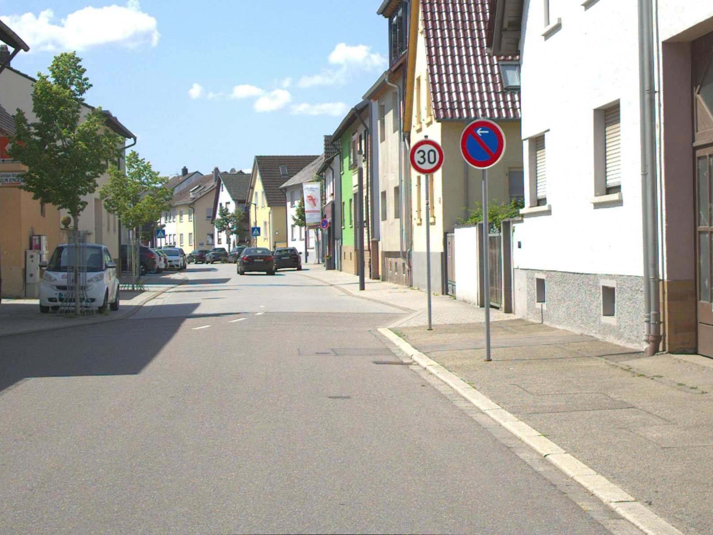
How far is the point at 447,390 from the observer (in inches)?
640

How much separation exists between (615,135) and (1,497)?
14.0 m

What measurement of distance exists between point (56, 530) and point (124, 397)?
23.9 feet

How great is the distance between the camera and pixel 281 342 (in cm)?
2375

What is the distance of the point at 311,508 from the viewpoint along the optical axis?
29.0 ft

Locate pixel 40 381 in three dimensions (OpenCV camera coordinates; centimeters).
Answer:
(-360, 129, 1733)

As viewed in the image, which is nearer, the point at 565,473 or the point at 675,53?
the point at 565,473

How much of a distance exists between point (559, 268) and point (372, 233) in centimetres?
4862

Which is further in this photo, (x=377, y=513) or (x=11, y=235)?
(x=11, y=235)

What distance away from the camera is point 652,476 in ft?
32.1

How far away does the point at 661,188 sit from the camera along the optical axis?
1822 centimetres

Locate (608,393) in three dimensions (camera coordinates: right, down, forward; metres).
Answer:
(2.45, 1.22, 14.92)

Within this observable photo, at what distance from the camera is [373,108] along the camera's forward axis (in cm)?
6388

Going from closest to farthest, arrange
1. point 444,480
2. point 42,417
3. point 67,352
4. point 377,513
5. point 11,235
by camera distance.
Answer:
point 377,513, point 444,480, point 42,417, point 67,352, point 11,235

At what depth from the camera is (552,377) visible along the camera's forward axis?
1669cm

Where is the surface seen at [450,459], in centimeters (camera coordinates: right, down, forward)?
(67, 136, 1091)

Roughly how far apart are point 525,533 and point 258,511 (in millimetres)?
1564

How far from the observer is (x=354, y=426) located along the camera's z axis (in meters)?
12.8

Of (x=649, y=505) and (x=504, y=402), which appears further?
(x=504, y=402)

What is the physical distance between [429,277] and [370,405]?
33.6 m

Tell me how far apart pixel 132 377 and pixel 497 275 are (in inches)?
675

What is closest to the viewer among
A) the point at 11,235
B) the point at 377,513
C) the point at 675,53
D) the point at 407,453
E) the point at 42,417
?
the point at 377,513

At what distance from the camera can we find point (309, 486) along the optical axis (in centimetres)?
959
